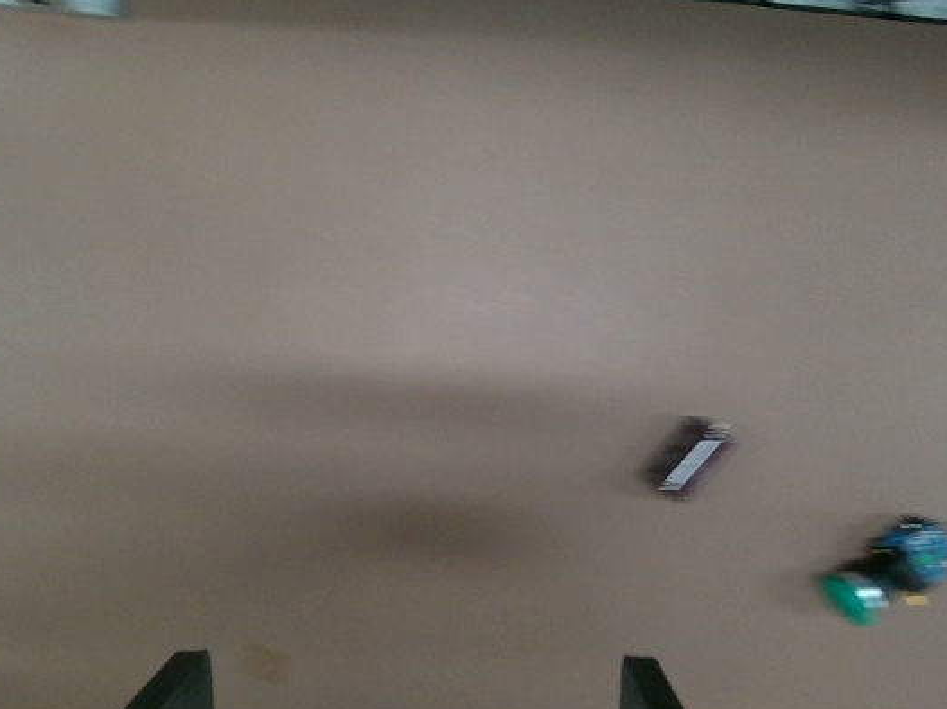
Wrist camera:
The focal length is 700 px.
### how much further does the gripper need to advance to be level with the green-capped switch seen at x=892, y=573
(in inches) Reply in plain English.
For the fingertips to be even with the green-capped switch seen at x=892, y=573, the arm must advance 10.7 inches.

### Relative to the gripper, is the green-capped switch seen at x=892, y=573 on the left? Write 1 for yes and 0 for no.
0

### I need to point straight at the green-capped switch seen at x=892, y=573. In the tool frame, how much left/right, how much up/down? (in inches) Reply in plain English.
The in-plane displacement from the gripper axis to the green-capped switch seen at x=892, y=573 amounts to 11.3 inches to the right and 2.9 inches down.

